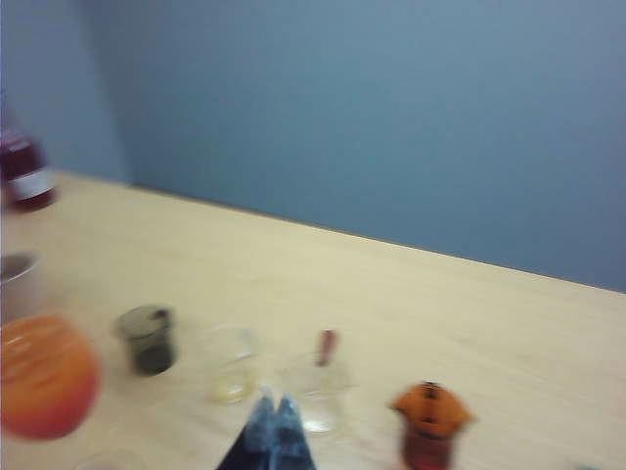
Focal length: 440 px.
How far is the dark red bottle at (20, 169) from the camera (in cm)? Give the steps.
Physical size ≈ 15.6 cm
Endpoints: (6, 132), (37, 209)
Size in the image = sqrt((37 - 6)^2 + (209 - 132)^2) = 83 px
Distance = focal length * physical size / size in the image = 440 * 15.6 / 83 = 82.7 cm
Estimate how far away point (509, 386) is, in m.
0.50
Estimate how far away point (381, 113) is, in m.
1.58
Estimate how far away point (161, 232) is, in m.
0.82
